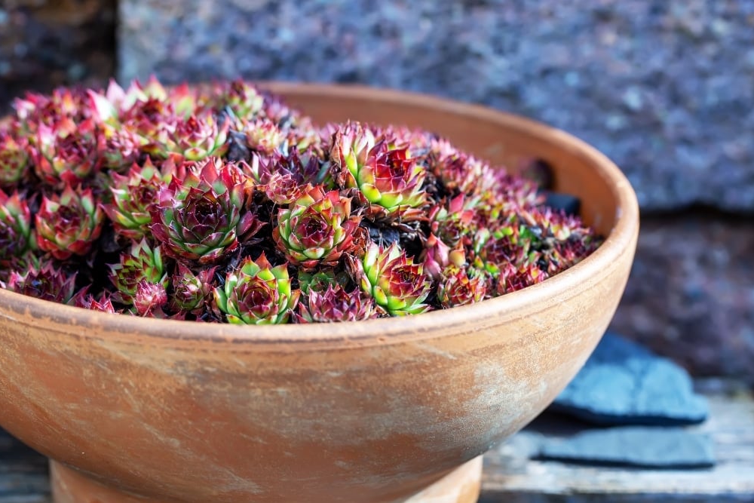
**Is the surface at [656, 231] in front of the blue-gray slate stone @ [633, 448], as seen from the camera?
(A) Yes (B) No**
B

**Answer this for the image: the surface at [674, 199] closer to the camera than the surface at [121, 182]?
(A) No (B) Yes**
A

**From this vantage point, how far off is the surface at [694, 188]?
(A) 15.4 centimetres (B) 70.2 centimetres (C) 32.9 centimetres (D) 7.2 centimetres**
B

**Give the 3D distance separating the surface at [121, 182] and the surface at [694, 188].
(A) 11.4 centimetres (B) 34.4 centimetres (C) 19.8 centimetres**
B

